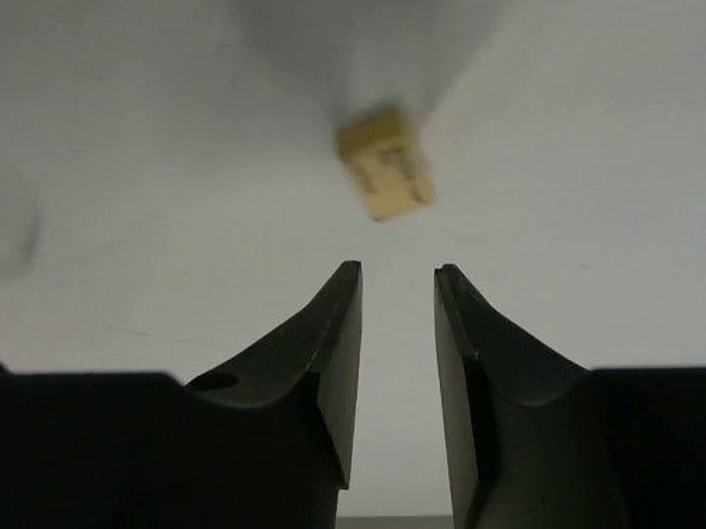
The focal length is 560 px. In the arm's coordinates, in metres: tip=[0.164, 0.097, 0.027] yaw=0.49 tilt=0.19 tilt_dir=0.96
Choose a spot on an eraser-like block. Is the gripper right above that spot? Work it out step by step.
Eraser-like block: at (386, 162)
Where the gripper would land: (377, 182)
Error right in the picture ≈ 0.004 m
Error up in the picture ≈ 0.007 m
Picture right, in the arm's axes = (cos(yaw), sin(yaw)) = (cos(0.49), sin(0.49)) = (0.882, 0.471)
Picture up, in the arm's axes = (-sin(yaw), cos(yaw)) = (-0.471, 0.882)
Move = error right * picture right + error up * picture up = 0.004 * (0.882, 0.471) + 0.007 * (-0.471, 0.882) = (0.000, 0.008) m
Target = tip + move = (0.164, 0.097) + (0.000, 0.008) = (0.164, 0.105) m
Length of the move = sqrt(0.000^2 + 0.008^2) = 0.008 m
Lined up (within 0.02 m)? 0.008 < 0.02, so yes
